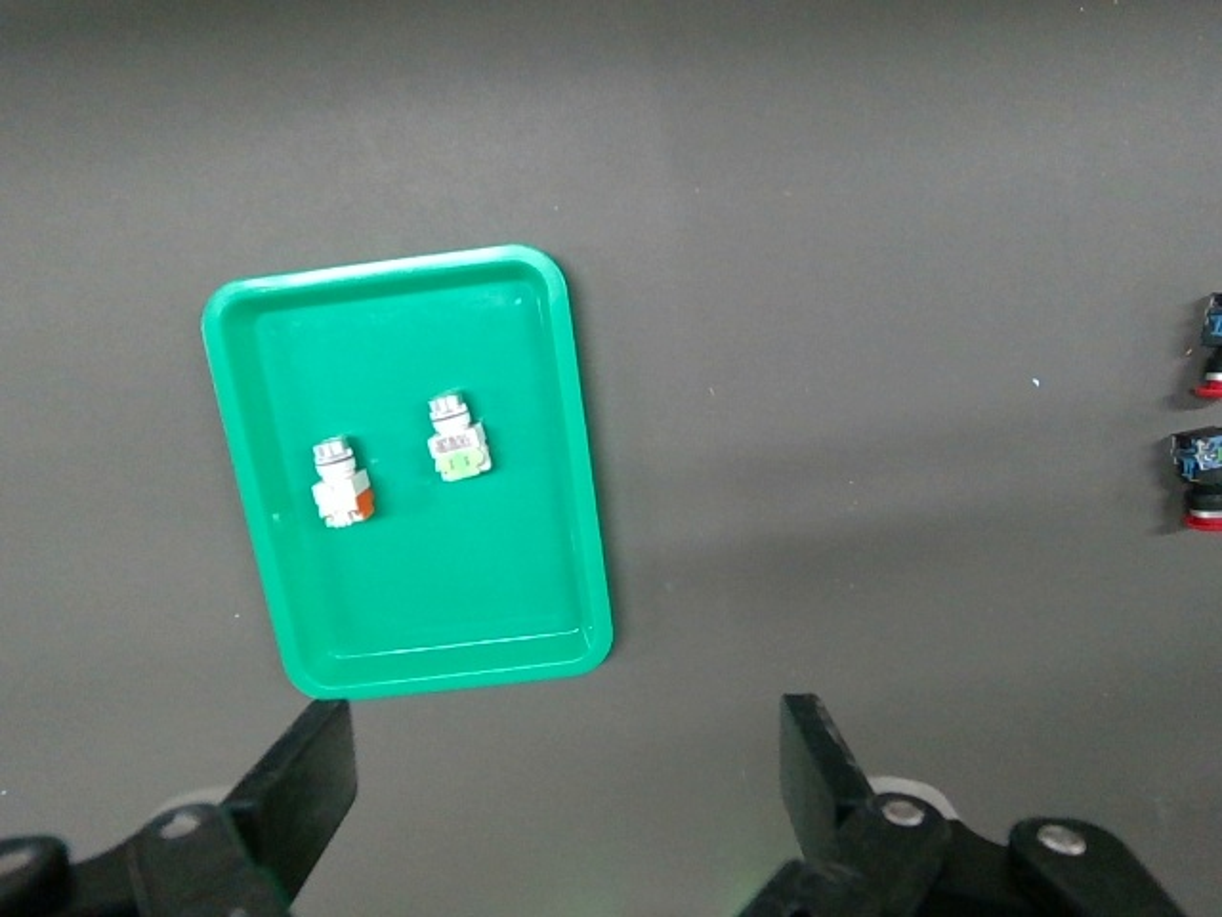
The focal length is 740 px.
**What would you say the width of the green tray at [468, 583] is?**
about 265 millimetres

